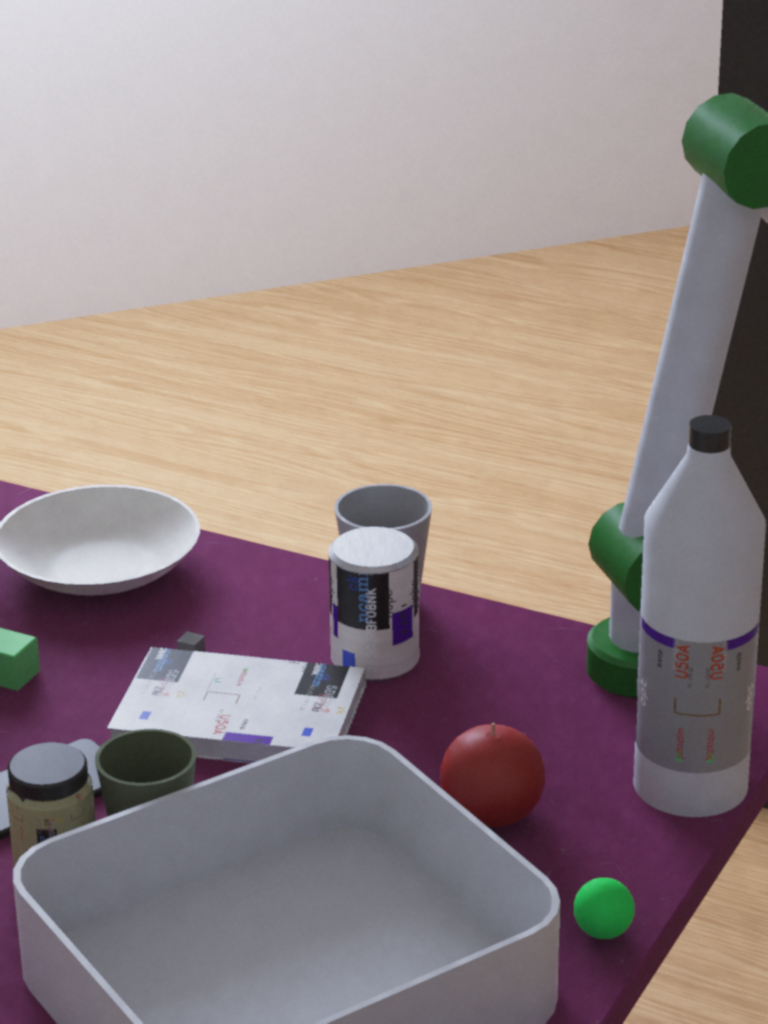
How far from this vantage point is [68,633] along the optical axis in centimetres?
214.9

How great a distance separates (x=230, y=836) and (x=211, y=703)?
19.9cm

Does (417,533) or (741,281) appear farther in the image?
(417,533)

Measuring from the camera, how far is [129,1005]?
171.0 centimetres

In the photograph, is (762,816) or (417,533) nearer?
(417,533)

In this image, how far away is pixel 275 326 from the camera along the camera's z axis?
491.2cm

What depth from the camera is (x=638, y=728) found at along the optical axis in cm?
190.4

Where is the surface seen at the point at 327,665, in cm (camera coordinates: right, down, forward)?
(-4.7, 12.6, 206.1)

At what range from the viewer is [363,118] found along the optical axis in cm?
497.7

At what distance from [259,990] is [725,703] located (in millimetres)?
409

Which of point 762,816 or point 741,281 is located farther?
point 762,816

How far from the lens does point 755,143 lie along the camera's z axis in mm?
1845

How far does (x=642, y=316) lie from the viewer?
493.2cm

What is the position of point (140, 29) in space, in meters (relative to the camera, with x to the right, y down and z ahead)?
(-0.461, -0.913, 4.739)

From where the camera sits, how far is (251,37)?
4.821m

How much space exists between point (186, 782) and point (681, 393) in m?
0.490

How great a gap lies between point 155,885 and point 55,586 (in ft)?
1.387
